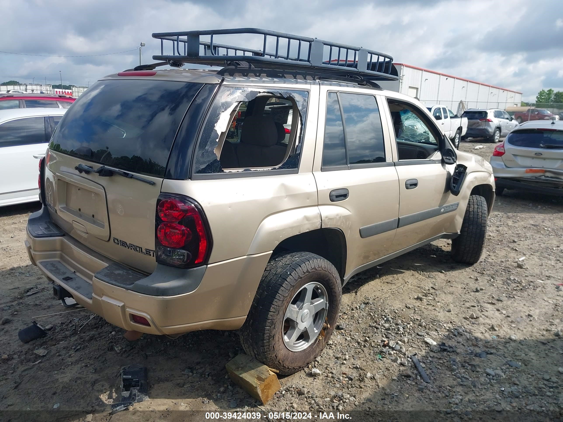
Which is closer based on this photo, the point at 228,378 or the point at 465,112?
the point at 228,378

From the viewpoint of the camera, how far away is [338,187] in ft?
9.84

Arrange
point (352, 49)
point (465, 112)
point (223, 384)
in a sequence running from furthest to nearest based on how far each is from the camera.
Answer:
point (465, 112)
point (352, 49)
point (223, 384)

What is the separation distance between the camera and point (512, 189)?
28.2 ft

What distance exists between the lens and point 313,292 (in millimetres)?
2953

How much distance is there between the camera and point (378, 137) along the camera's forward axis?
3512mm

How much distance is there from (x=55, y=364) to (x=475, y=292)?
3818 millimetres

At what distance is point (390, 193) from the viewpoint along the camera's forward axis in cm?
349

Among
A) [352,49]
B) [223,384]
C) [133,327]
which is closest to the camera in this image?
[133,327]

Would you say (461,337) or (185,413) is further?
(461,337)

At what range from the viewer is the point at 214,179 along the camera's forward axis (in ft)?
7.64

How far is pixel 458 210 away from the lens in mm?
4473

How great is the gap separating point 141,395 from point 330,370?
1.28 meters

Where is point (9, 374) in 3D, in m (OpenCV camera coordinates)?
(-1.85, 1.11, 2.84)

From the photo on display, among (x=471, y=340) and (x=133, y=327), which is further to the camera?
(x=471, y=340)

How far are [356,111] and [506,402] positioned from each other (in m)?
2.30

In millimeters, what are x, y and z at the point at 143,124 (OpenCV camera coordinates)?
(-820, -513, 2477)

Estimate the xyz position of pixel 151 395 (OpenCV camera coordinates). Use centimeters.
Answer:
(-83, 118, 267)

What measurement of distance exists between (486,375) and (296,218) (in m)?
1.79

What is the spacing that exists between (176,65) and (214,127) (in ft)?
4.41

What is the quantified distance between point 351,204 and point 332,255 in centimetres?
43

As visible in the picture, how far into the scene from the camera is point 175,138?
7.56ft

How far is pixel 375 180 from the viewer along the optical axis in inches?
132
